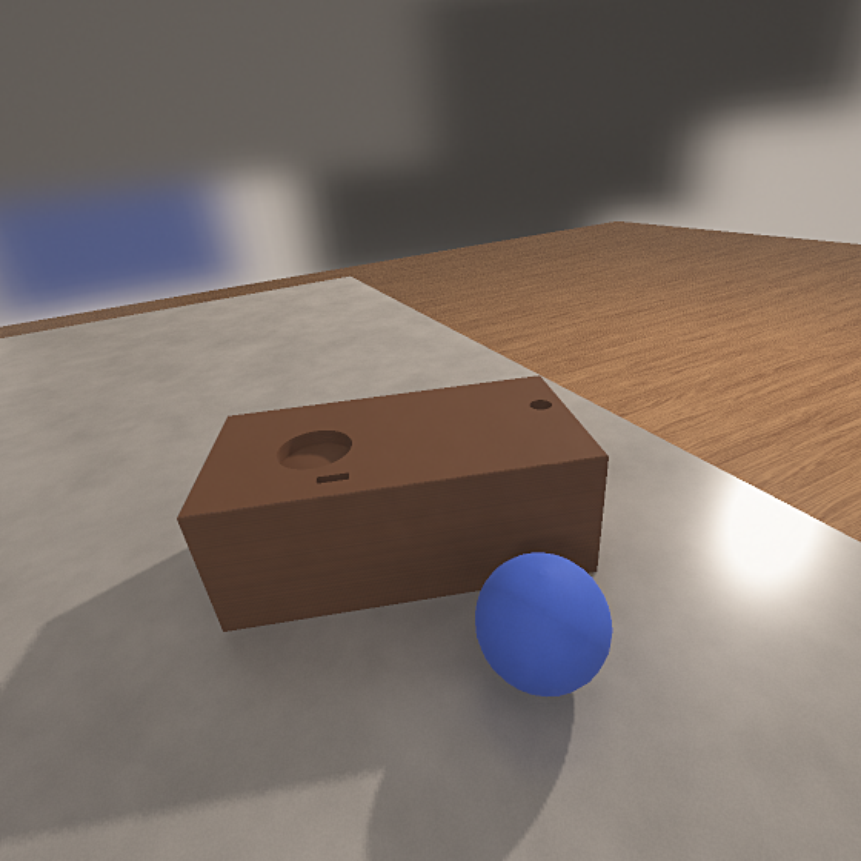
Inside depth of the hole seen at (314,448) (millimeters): 9 millimetres
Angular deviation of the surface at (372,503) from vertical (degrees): 0 deg
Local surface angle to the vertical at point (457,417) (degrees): 90 deg
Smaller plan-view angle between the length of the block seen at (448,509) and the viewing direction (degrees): 85 deg
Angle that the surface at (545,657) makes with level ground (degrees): 67 deg
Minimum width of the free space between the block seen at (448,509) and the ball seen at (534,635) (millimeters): 20 millimetres
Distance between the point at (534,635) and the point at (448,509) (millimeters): 72 millimetres
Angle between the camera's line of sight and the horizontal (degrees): 29 deg
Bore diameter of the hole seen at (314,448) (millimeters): 40 millimetres
